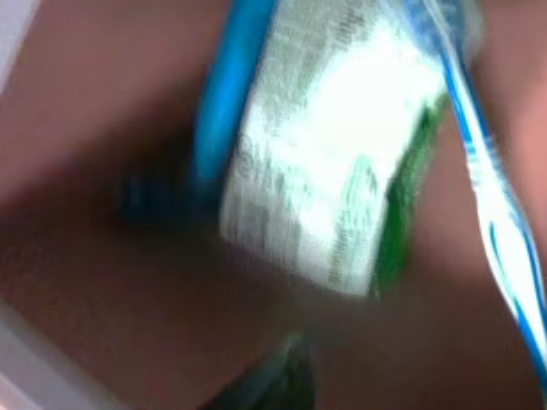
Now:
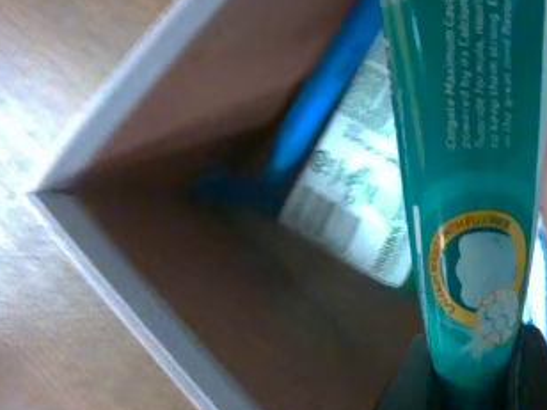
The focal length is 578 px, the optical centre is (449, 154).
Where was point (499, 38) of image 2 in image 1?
moved
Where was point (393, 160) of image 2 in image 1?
[323, 155]
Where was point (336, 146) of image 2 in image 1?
[258, 145]
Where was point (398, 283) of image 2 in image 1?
[360, 292]
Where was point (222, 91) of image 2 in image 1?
[102, 105]
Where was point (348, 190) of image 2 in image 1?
[282, 195]
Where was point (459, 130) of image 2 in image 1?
moved
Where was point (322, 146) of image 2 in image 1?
[244, 143]
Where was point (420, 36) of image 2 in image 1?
moved
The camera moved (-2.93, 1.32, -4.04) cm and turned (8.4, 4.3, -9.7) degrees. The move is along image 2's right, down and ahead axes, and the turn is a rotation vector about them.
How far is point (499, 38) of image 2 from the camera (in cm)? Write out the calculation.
Same point in image 1: it moved, so can't triangulate
Depth by eye ≈ 5.5 cm
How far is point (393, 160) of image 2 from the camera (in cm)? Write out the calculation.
Same point in image 1: (323, 155)
Lens distortion: small
Corrected for the turn = (323, 155) rotated by (-8.4, -4.3, 9.7) degrees = (270, 215)
Parallax in x = 270 − 393 = -123 px
Pixels from centre = 270 − 449 = -179 px
Depth = (focal length × move right − pixels from centre × move ahead) / parallax = (578 × (-2.93) − (-179) × (-4.04)) / (-123) = (-1693.54 − 723.16) / (-123) = -2416.7 / (-123) = 19.6 cm
